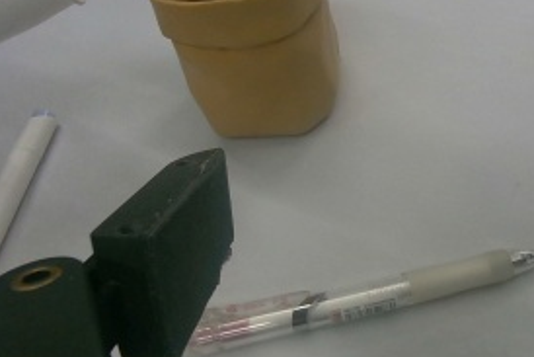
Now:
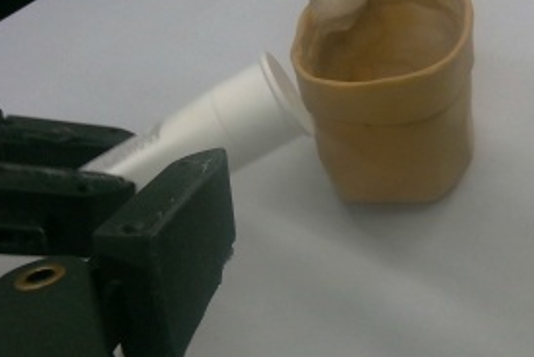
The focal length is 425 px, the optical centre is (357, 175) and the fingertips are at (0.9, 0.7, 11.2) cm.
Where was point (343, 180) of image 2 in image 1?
[213, 112]
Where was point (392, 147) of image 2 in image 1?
[250, 73]
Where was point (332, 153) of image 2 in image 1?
[198, 84]
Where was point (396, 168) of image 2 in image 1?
[259, 96]
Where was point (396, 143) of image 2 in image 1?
[252, 68]
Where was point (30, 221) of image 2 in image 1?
out of view
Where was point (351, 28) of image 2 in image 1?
out of view
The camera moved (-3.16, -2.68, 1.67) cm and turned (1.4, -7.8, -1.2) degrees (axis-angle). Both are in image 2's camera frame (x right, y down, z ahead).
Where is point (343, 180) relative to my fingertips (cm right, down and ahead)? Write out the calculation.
In image 1: (213, 112)
Lens distortion: small
Without the rotation = (213, 112) rotated by (-1.4, 7.8, 1.2) degrees = (277, 122)
Disparity in x = 277 - 343 = -66 px
Pixels from centre = 277 - 357 = -80 px
Depth = (focal length * move right - pixels from centre * move ahead) / disparity = (425 * (-3.16) - (-80) * 1.67) / (-66) = (-1343 - (-133.6)) / (-66) = -1209.4 / (-66) = 18.3 cm
Right of the camera = (x - centre x) * depth / focal length = (343 - 357) * 18.3 / 425 = -0.6 cm
Down from the camera = (y - centre y) * depth / focal length = (180 - 175) * 18.3 / 425 = 0.2 cm
Offset = (right, down, depth) - fingertips = (-0.6, 0.2, 18.3) - (0.9, 0.7, 11.2) = (-1.5, -0.5, 7.1) cm
Would the fingertips close on that exact spot? no
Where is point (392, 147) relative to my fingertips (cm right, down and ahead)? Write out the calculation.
In image 1: (250, 73)
Lens distortion: small
Without the rotation = (250, 73) rotated by (-1.4, 7.8, 1.2) degrees = (312, 85)
Disparity in x = 312 - 392 = -80 px
Pixels from centre = 312 - 357 = -45 px
Depth = (focal length * move right - pixels from centre * move ahead) / disparity = (425 * (-3.16) - (-45) * 1.67) / (-80) = (-1343 - (-75.15)) / (-80) = -1267.85 / (-80) = 15.8 cm
Right of the camera = (x - centre x) * depth / focal length = (392 - 357) * 15.8 / 425 = 1.3 cm
Down from the camera = (y - centre y) * depth / focal length = (147 - 175) * 15.8 / 425 = -1.0 cm
Offset = (right, down, depth) - fingertips = (1.3, -1.0, 15.8) - (0.9, 0.7, 11.2) = (0.4, -1.7, 4.6) cm
Would the fingertips close on that exact spot? no
